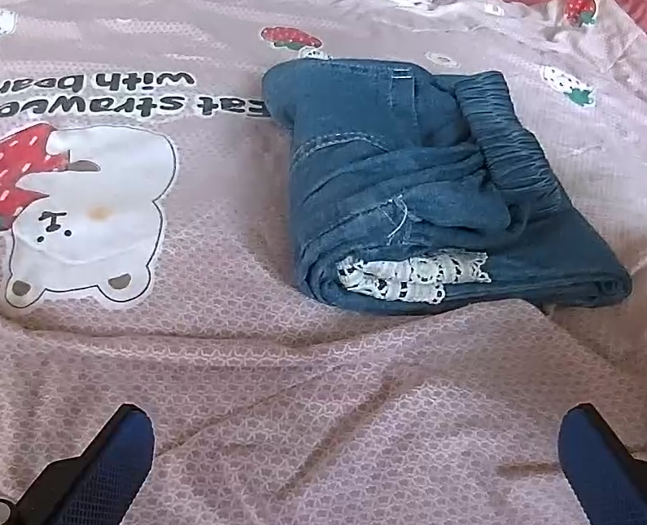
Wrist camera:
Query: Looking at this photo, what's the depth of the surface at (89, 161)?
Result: About 264 mm
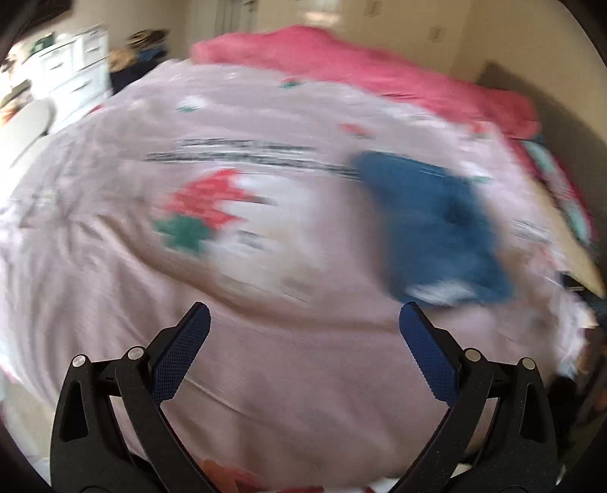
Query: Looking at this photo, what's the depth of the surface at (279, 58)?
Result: About 564 mm
